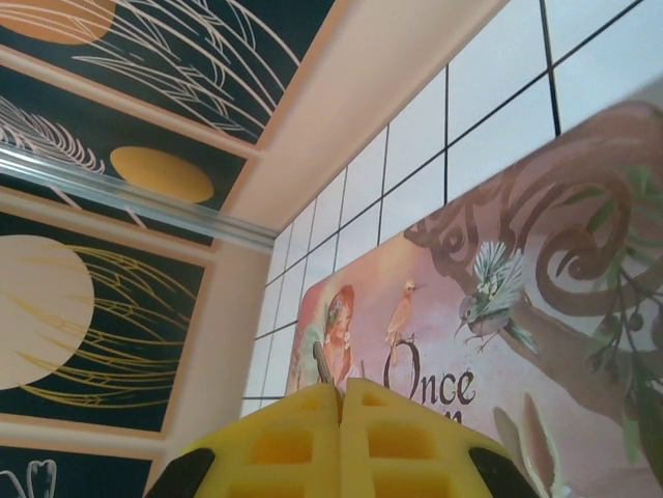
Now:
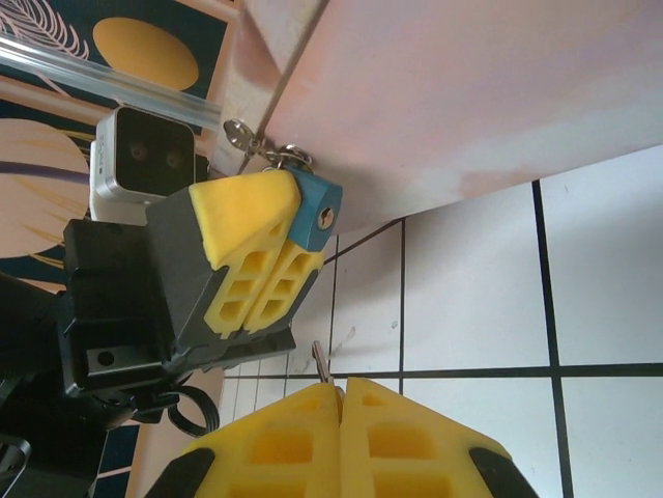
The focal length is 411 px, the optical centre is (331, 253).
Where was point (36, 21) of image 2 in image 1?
[55, 143]
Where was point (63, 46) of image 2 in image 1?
[80, 162]
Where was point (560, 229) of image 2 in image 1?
out of view
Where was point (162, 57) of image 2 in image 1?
[177, 178]
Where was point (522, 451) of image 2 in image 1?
out of view
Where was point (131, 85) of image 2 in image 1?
[144, 197]
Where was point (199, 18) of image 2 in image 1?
[218, 153]
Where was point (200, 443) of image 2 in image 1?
on the gripper
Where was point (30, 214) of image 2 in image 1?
[26, 339]
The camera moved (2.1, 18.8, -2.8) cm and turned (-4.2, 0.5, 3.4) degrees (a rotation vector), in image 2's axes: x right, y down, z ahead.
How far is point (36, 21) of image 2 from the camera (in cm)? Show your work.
In image 1: (55, 143)
Lens distortion: small
With the camera's turn undone = (55, 143) rotated by (4.2, -0.5, -3.4) degrees = (37, 127)
Parallax in y = 127 - 21 = 106 px
Pixels from centre = 127 - 253 = -126 px
Depth = (focal length * move down - pixels from centre * move ahead) / parallax = (411 * 18.8 - (-126) * (-2.8)) / 106 = (7726.8 - 352.8) / 106 = 7374 / 106 = 69.6 cm
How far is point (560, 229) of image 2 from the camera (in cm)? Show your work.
In image 1: out of view, so can't triangulate
Depth ≈ 16.1 cm
